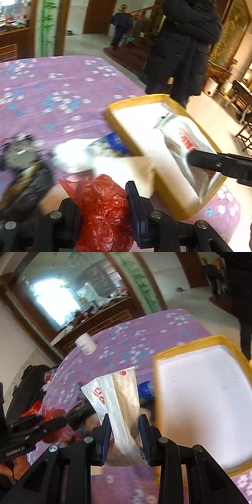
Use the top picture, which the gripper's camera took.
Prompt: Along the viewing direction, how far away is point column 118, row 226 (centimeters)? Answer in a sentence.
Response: In camera coordinates, point column 118, row 226 has a depth of 8.2 cm.

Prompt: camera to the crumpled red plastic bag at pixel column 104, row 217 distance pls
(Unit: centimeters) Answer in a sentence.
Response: The camera is separated from the crumpled red plastic bag at pixel column 104, row 217 by 8.3 cm.

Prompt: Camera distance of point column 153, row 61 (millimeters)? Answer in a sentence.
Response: The camera sees point column 153, row 61 at a depth of 1078 mm.

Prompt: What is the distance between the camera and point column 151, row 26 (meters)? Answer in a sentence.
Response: Relative to the camera, point column 151, row 26 sits at a depth of 2.984 m.

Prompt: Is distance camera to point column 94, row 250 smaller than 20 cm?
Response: Yep.

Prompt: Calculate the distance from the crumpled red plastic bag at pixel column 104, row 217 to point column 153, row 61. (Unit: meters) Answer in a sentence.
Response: Taking depth into account, the crumpled red plastic bag at pixel column 104, row 217 and point column 153, row 61 are 1.159 m apart.

